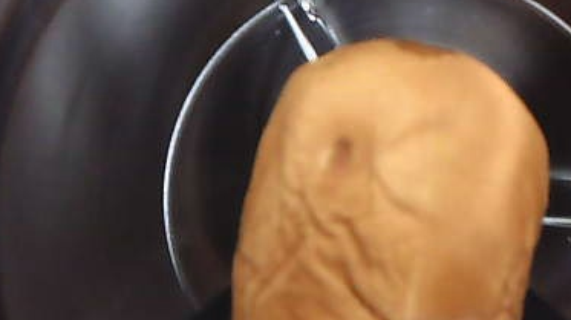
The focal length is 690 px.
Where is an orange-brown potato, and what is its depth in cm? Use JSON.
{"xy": [385, 274], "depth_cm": 8.9}
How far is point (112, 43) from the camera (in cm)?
12.1
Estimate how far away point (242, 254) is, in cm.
9.7
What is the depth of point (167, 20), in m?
0.127
